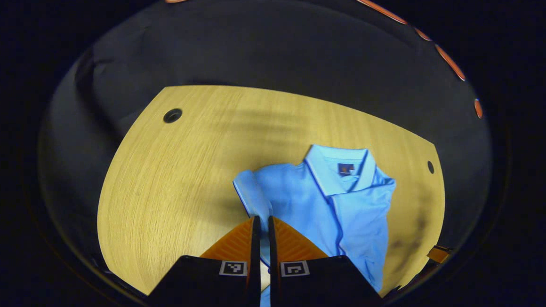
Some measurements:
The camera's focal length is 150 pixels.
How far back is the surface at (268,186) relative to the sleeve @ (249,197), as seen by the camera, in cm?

9.2 cm.

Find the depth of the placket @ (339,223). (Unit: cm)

22.1 cm.

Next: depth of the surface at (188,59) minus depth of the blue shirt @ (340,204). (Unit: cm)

3.9 cm.

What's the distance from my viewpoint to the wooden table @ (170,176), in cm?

24.6 cm.

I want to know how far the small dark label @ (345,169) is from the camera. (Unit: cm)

27.9 cm.

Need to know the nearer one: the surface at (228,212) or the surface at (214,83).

The surface at (228,212).

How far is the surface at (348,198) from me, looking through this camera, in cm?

24.1 cm.

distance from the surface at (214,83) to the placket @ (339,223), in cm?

48.7 cm.

